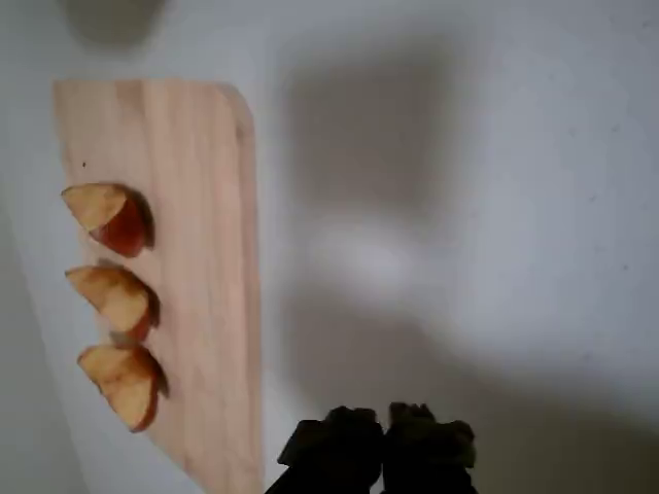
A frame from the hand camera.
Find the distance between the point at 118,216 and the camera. ~13.6 centimeters
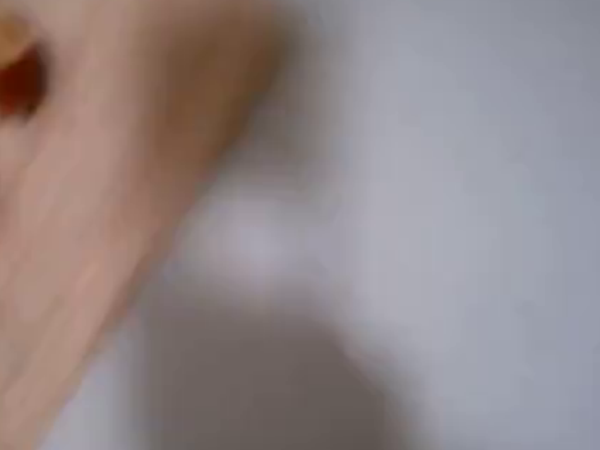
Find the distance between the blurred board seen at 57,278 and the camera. ~13.2 centimeters
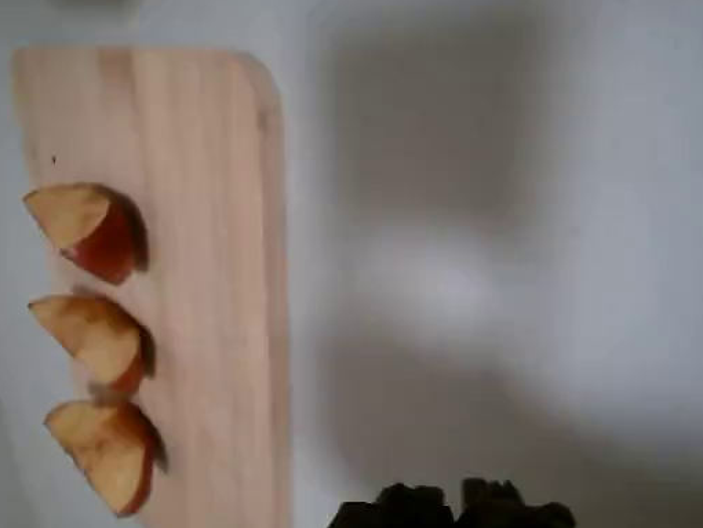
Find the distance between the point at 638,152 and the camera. ~7.1 centimeters
